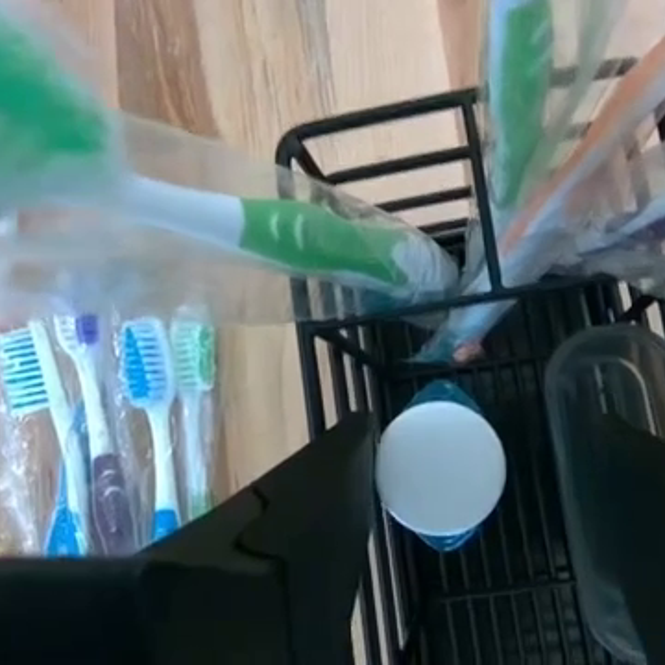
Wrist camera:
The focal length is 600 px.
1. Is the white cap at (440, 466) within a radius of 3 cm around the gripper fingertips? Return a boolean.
true
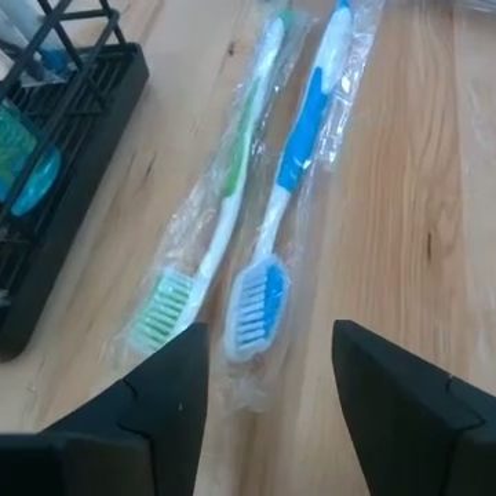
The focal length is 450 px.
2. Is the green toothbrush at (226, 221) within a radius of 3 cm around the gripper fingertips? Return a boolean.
false
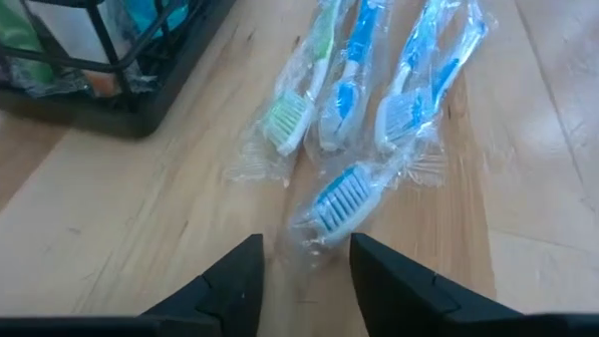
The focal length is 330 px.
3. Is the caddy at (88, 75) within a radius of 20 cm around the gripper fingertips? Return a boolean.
true
